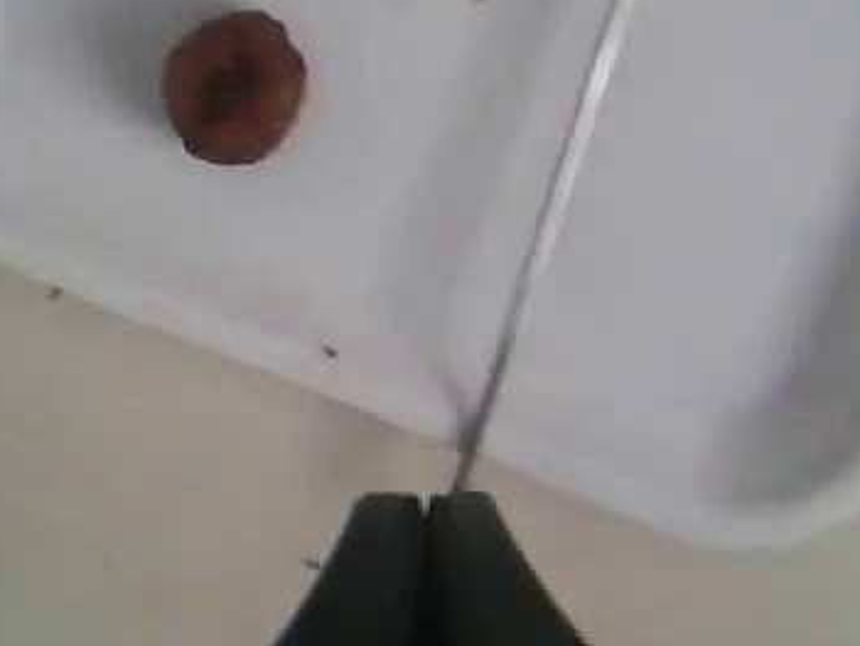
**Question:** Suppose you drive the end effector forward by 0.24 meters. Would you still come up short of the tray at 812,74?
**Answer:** no

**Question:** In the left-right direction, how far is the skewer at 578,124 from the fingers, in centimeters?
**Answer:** 2.9 centimeters right

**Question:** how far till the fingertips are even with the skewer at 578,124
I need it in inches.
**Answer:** 4.2 inches

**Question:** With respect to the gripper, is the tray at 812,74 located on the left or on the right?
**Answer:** right

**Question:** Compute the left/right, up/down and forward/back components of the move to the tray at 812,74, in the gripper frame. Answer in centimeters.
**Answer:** 6.7 centimeters right, 2.8 centimeters up, 10.2 centimeters forward

